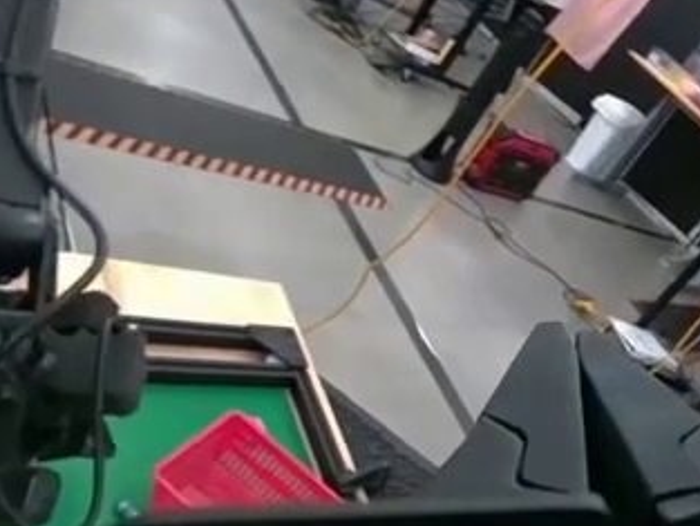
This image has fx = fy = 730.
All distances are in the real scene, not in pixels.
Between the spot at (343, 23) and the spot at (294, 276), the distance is 8.8 ft.
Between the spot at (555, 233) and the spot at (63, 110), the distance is 8.3 ft.
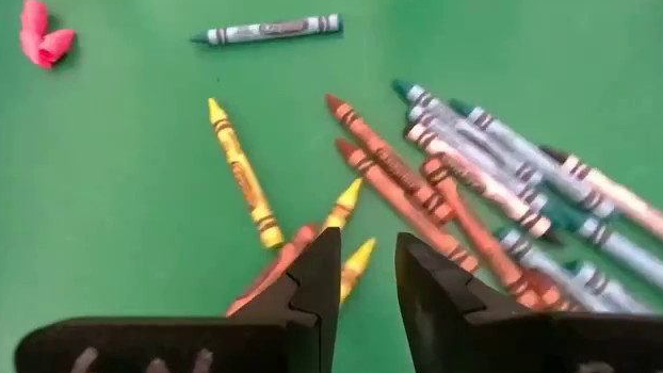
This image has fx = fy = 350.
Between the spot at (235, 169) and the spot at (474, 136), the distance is 0.4 ft.
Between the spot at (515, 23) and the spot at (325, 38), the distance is 0.4 ft.
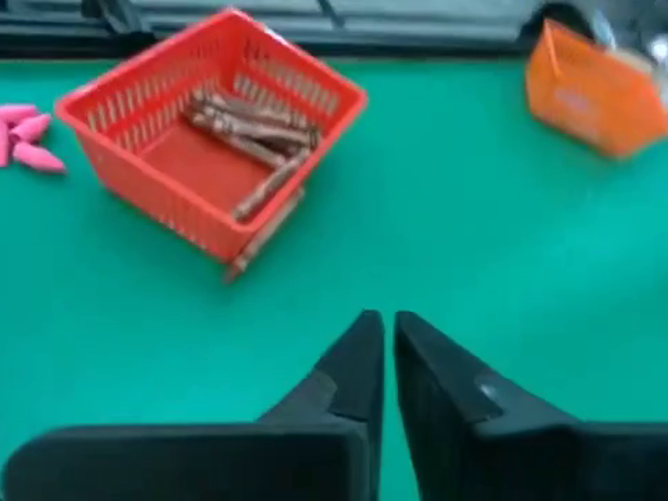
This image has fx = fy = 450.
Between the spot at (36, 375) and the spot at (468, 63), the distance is 1.6 ft.
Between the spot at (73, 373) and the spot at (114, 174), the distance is 0.3 ft.
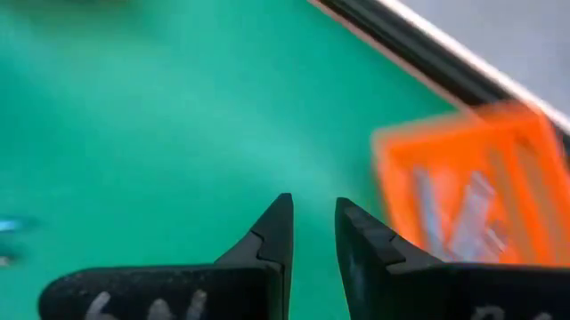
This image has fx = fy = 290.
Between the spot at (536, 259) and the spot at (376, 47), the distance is 0.7 ft.
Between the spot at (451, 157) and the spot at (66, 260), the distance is 1.1 ft.
